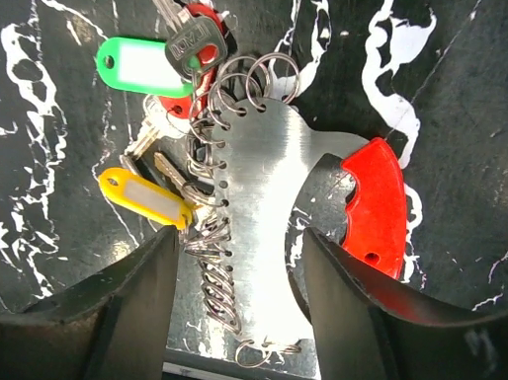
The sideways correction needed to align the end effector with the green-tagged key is 4.6 centimetres to the left.
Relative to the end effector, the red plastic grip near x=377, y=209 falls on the right.
